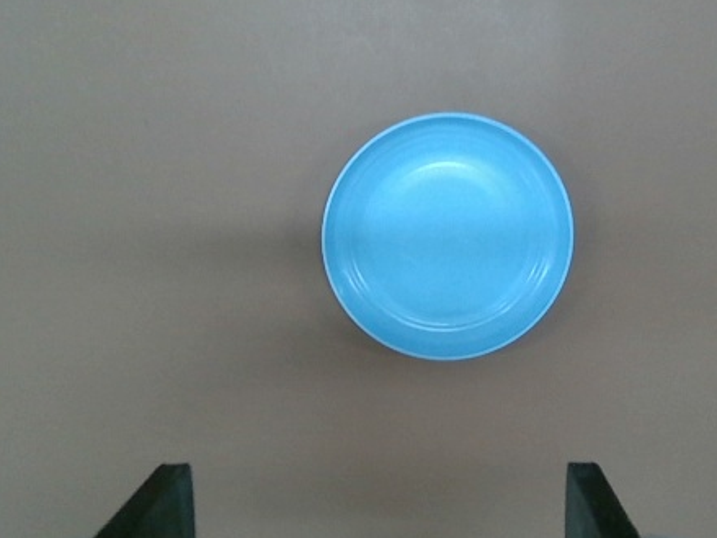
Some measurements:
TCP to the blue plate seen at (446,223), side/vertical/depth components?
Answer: Right by 0.030 meters / up by 0.043 meters / forward by 0.355 meters
